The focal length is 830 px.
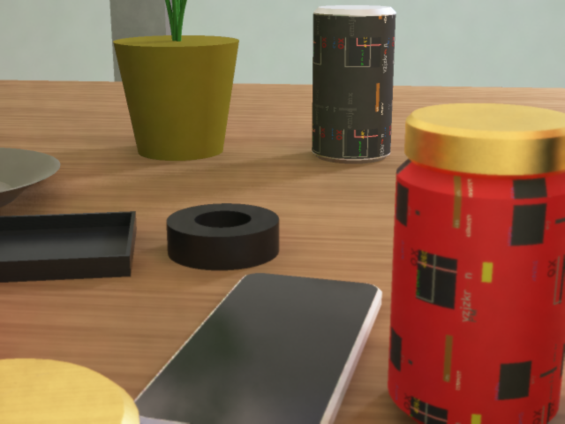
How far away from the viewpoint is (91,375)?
25.7 centimetres

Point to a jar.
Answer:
(479, 266)

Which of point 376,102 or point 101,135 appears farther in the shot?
point 101,135

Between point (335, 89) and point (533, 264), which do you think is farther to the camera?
point (335, 89)

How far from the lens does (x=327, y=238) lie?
49.3 centimetres

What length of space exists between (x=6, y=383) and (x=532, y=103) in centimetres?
81.6

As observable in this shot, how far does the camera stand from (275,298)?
0.385 metres

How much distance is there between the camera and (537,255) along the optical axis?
260mm

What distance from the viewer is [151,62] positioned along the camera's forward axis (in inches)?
25.62

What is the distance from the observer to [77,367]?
263 mm

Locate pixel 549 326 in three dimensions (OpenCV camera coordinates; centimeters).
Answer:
(8.7, 3.7, 27.1)

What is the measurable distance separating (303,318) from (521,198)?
0.448 feet

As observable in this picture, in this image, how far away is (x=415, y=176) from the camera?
27.1 cm

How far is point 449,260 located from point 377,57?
0.409 m

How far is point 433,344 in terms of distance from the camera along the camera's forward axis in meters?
0.275

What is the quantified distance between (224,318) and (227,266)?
0.264ft

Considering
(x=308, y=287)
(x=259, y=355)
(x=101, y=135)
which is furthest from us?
(x=101, y=135)

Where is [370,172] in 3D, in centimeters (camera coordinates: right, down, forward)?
(6.8, -3.1, 64.6)

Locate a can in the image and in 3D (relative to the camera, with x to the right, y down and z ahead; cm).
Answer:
[352, 83], at (5.5, -10.1, 65.1)
